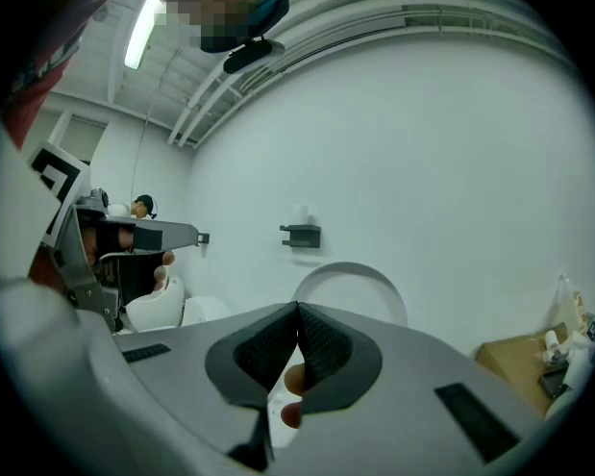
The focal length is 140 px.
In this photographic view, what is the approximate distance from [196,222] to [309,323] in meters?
1.83

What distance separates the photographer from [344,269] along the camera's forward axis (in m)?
0.41

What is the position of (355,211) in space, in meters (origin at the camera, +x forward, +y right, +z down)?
(0.571, 0.239, -0.111)

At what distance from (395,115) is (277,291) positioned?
3.520 feet

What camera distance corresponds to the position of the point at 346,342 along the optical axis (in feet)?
0.20

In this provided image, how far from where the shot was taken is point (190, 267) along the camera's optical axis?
147.3cm

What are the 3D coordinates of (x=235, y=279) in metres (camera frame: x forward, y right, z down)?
(0.962, -0.432, 0.292)

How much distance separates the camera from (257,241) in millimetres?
876

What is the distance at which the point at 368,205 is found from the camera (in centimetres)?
54.1

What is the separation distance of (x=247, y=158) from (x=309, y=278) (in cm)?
107.3

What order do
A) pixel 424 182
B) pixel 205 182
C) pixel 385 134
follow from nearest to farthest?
pixel 424 182 < pixel 385 134 < pixel 205 182

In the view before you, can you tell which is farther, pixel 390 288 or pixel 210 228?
pixel 210 228

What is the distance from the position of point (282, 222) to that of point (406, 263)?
60.6 cm

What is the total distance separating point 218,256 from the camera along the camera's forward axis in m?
1.12

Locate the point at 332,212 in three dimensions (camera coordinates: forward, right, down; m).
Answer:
(0.627, 0.153, -0.111)

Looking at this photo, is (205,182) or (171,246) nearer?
(171,246)

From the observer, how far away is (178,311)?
116.0cm

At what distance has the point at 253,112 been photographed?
1.13 metres

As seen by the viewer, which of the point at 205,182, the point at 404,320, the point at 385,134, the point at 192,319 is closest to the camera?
the point at 404,320

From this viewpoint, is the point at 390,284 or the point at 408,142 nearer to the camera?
the point at 390,284

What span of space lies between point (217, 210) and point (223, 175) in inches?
13.61

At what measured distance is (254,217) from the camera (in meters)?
0.91

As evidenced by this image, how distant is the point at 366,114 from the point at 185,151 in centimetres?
277.3
